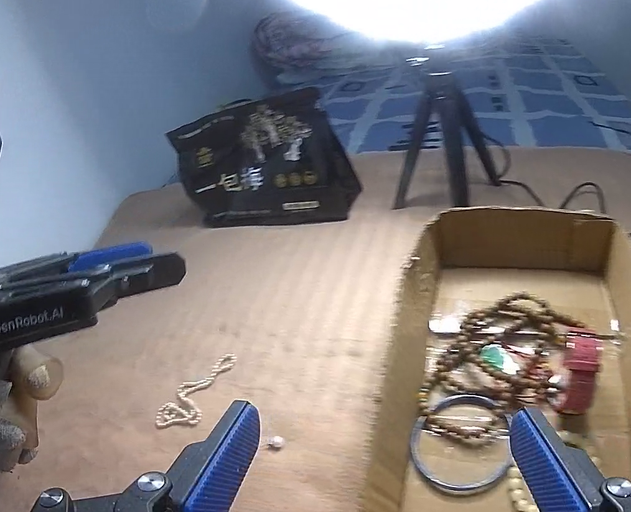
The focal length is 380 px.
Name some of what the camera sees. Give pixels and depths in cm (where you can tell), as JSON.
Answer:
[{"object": "cream bead bracelet", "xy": [521, 498]}, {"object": "green pendant", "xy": [495, 358], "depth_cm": 25.1}, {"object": "red strap", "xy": [579, 374], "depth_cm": 17.2}, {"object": "grey bangle", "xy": [462, 451]}]

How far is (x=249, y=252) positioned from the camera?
47.0 cm

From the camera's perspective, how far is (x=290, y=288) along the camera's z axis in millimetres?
395

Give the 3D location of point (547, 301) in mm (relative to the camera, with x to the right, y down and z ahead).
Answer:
(190, 34, 272)

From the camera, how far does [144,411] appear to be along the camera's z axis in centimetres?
33.4

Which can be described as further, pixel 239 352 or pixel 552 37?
pixel 552 37

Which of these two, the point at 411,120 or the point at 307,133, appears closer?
the point at 307,133

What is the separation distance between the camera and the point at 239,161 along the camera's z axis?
0.483 metres

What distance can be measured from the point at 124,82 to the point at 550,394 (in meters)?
0.906

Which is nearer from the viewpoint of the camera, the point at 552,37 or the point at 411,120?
the point at 411,120

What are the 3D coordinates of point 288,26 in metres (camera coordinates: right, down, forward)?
(-0.108, -0.686, 0.995)

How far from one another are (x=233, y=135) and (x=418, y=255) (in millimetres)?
296

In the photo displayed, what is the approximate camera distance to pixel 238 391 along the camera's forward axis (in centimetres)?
31.6

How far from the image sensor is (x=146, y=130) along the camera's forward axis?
783mm

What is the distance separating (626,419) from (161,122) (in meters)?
0.966

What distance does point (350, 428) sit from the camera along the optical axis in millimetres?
257

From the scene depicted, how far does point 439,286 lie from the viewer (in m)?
0.321

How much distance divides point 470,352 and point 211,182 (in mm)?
405
